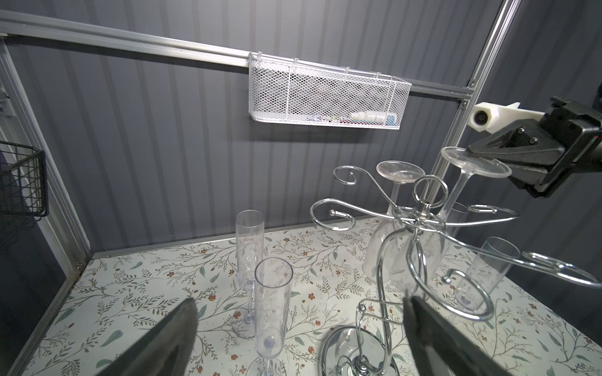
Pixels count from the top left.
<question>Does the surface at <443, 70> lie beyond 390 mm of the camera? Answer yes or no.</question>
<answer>yes</answer>
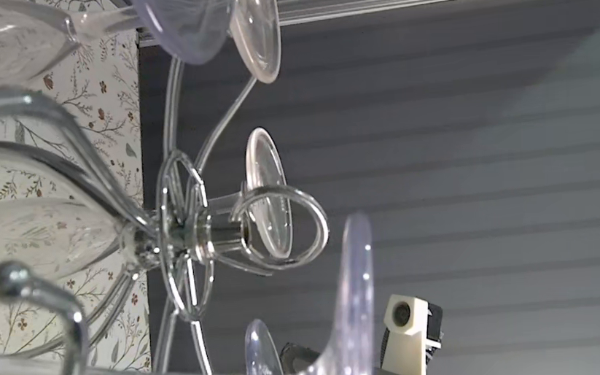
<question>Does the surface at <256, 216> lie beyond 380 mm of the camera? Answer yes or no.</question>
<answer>no</answer>
